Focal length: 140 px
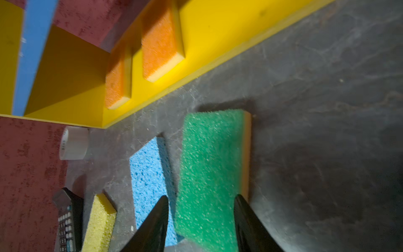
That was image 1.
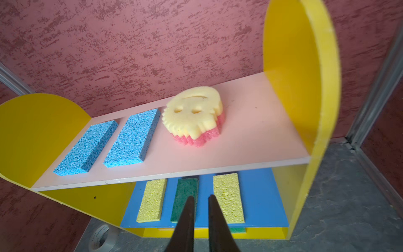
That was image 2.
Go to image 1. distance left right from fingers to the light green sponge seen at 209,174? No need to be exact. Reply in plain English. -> Compared with the fingertips, the light green sponge seen at 209,174 sits off to the side by 1 cm to the right.
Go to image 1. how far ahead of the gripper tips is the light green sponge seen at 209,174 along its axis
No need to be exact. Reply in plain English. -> Looking down the gripper's axis, the fingertips are behind the light green sponge seen at 209,174 by 3 cm.
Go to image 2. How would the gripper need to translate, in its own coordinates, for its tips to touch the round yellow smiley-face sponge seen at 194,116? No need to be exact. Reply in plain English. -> In the tool frame, the round yellow smiley-face sponge seen at 194,116 is offset from the fingertips by 0 cm to the left, 0 cm up and 13 cm forward.
